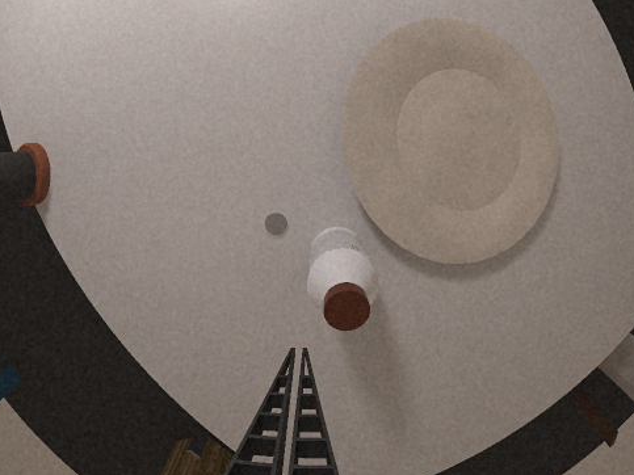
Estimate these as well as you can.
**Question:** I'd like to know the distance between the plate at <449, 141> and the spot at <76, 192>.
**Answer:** Approx. 17.5 inches

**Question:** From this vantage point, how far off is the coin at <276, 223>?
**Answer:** Approx. 11.6 inches

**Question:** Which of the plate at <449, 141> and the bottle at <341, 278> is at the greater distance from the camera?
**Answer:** The plate

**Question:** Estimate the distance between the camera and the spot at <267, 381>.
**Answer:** Approx. 13.8 inches

